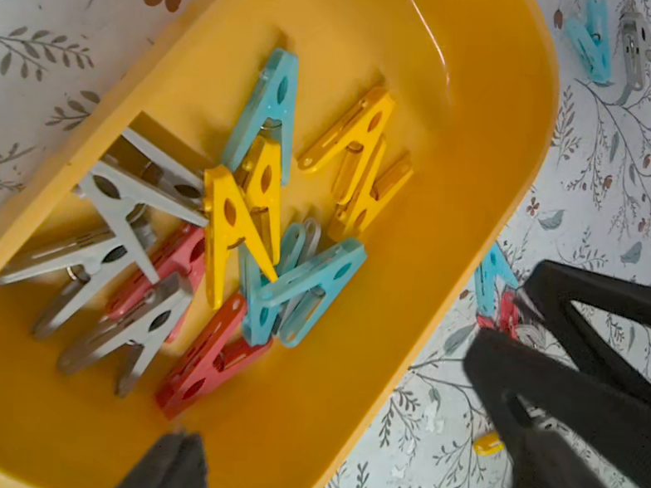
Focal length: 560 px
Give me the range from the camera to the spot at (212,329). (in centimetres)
In camera coordinates, the spot at (212,329) has a depth of 26.5 cm.
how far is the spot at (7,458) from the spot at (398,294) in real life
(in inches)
Straight-line distance, the spot at (398,294) to the spot at (7,458): 6.2 in.
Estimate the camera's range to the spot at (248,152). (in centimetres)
Measured from the camera, the spot at (248,152) is 24.1 cm away.
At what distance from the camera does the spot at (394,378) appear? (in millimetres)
The distance from the camera to the spot at (394,378) is 255 mm.
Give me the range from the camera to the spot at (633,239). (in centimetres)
The range from the camera to the spot at (633,239) is 46.1 cm.
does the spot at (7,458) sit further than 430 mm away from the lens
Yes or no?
No.
